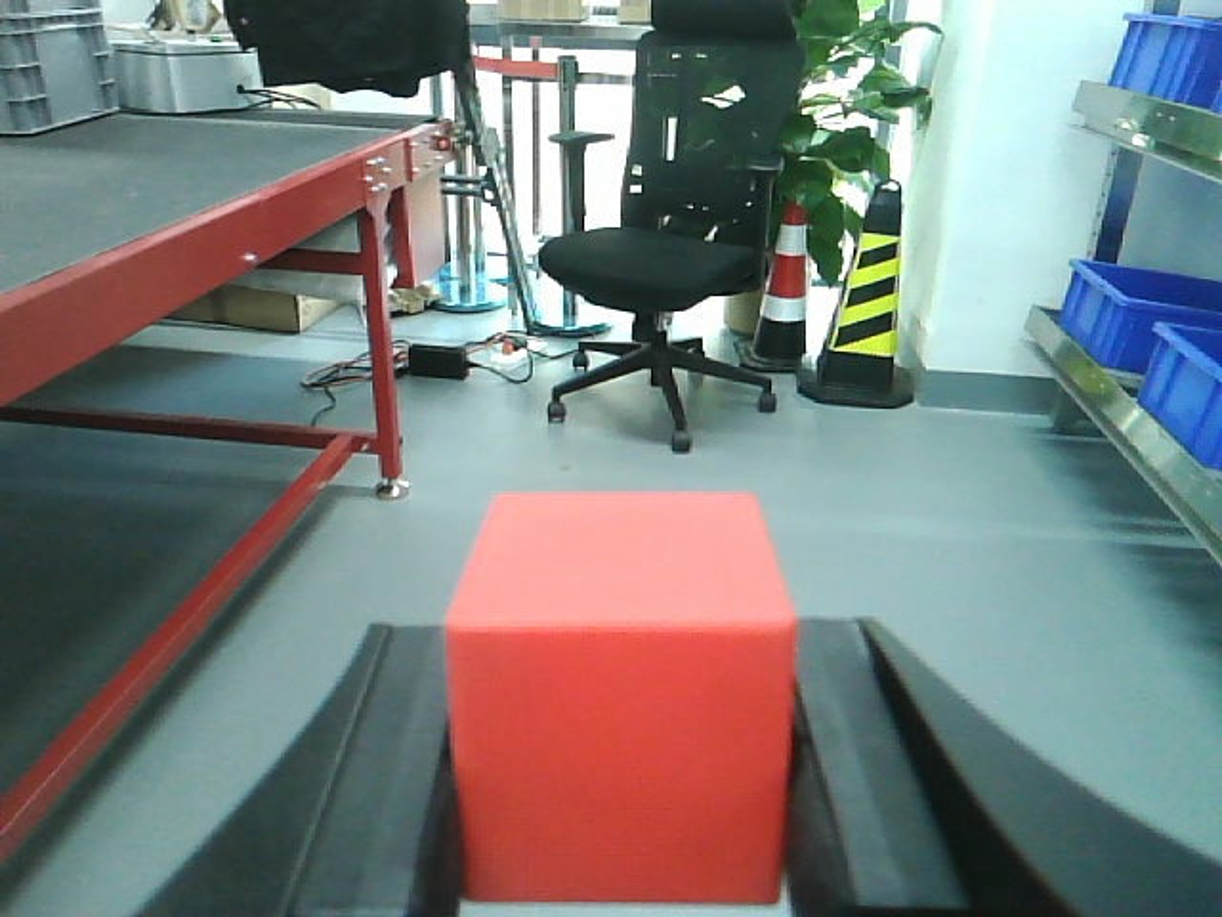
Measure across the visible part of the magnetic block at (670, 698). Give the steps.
True size ≈ 3.2 cm
Edges: (449, 698), (793, 698)
Apparent size = 793 − 449 = 344 px
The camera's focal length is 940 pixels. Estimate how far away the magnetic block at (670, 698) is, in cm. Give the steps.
Depth = focal length × true size ÷ apparent size = 940 × 3.2 ÷ 344 = 8.7 cm
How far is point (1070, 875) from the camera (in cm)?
6.9
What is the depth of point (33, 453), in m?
2.359
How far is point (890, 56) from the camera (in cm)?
319.4
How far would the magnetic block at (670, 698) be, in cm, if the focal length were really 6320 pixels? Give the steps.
Depth = focal length × true size ÷ apparent size = 6320 × 3.2 ÷ 344 = 58.8 cm
